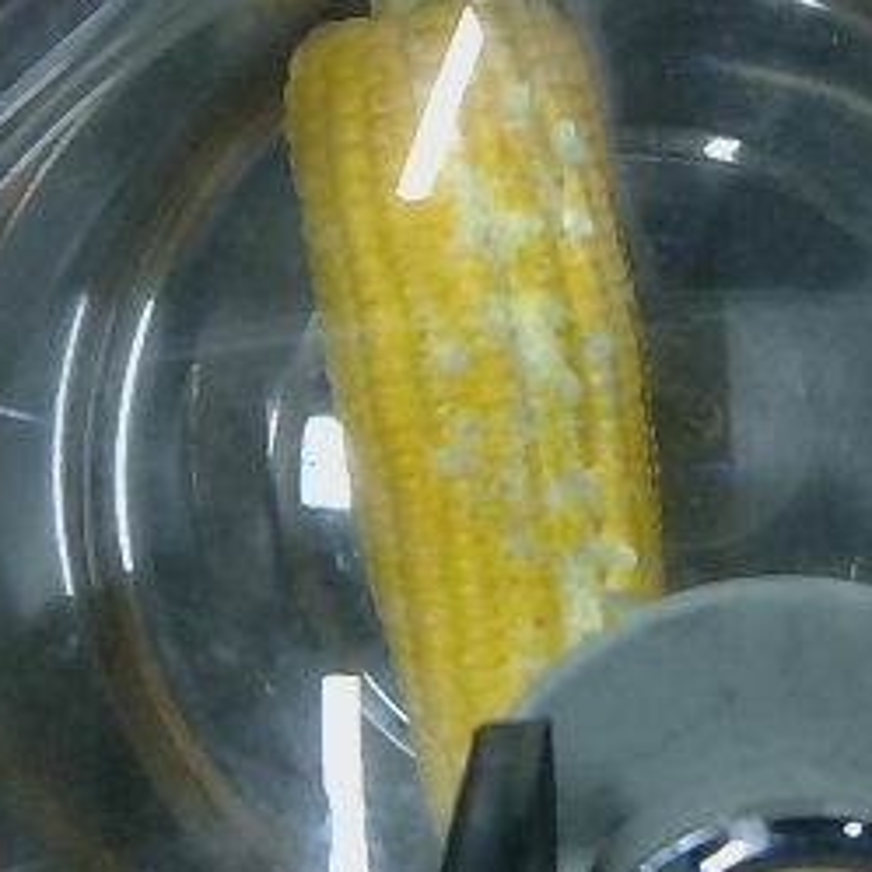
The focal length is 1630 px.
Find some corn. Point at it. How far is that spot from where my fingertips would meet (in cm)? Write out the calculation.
Where the fingertips would meet: at (788, 807), depth ≈ 16.0 cm
Corn: at (446, 159), depth ≈ 24.8 cm
Forward = object depth - fingertip depth = 24.8 - 16.0 = 8.8 cm
Right of the fingertips ≈ -4.6 cm
Down from the fingertips ≈ -6.7 cm
Straight-line distance = √(forward² + right² + down²) = √(8.8² + (-4.6)² + (-6.7)²) = 12.0 cm
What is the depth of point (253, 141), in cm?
25.0
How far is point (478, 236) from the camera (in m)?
0.250
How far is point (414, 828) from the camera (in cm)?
27.4
